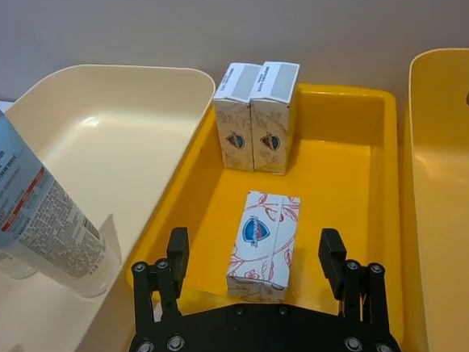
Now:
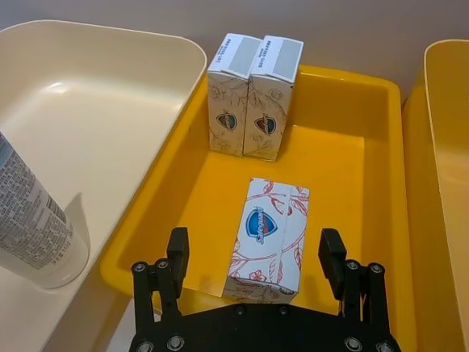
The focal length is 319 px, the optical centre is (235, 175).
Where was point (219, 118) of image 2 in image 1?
[228, 138]
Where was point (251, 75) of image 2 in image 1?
[251, 99]
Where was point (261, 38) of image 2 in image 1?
[261, 64]
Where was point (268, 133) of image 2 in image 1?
[274, 149]
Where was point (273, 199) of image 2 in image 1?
[267, 209]
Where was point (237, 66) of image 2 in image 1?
[239, 92]
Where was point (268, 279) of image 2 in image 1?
[261, 277]
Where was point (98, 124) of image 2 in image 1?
[126, 151]
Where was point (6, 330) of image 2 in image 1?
[55, 333]
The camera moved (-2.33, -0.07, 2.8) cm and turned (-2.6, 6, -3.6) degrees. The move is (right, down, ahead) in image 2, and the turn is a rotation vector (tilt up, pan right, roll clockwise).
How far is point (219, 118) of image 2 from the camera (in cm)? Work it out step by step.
Same point in image 1: (228, 138)
Lens distortion: small
Corrected for the turn = (228, 138) rotated by (2.6, -6, 3.6) degrees = (197, 121)
Shift in x = 197 − 219 = -22 px
Pixels from centre = 197 − 235 = -38 px
Depth = (focal length × move right − pixels from centre × move ahead) / shift = (319 × (-2.33) − (-38) × 2.8) / (-22) = (-743.27 − (-106.4)) / (-22) = -636.87 / (-22) = 28.9 cm
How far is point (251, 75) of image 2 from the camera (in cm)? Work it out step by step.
Same point in image 1: (251, 99)
Lens distortion: small
Corrected for the turn = (251, 99) rotated by (2.6, -6, 3.6) degrees = (223, 84)
Shift in x = 223 − 251 = -28 px
Pixels from centre = 223 − 235 = -12 px
Depth = (focal length × move right − pixels from centre × move ahead) / shift = (319 × (-2.33) − (-12) × 2.8) / (-28) = (-743.27 − (-33.6)) / (-28) = -709.67 / (-28) = 25.3 cm
